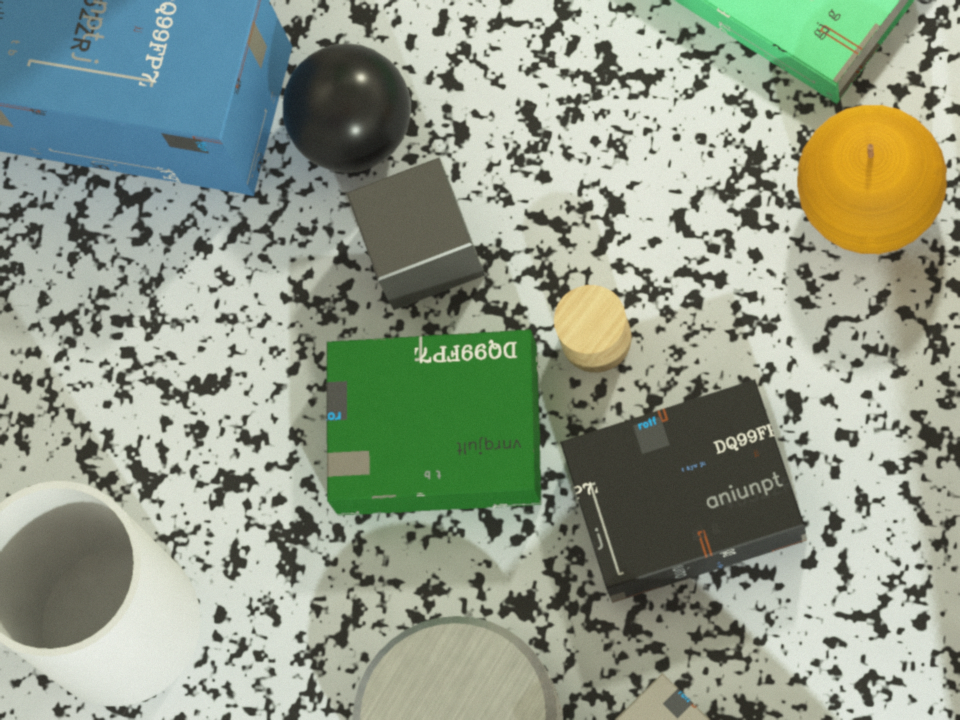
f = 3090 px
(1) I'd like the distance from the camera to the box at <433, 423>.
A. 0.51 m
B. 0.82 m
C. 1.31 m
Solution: C
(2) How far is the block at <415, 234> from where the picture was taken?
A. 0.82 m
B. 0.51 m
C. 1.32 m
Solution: C
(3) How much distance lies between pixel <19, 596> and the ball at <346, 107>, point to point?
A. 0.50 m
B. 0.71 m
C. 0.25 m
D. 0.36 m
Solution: C
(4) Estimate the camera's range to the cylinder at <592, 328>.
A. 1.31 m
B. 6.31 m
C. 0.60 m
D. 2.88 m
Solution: A
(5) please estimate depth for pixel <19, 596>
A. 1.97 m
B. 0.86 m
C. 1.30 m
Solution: C
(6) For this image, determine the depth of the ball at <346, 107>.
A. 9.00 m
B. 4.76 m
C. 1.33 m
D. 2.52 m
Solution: C
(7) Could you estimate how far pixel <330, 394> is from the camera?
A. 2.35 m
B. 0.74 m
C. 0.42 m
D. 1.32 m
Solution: D
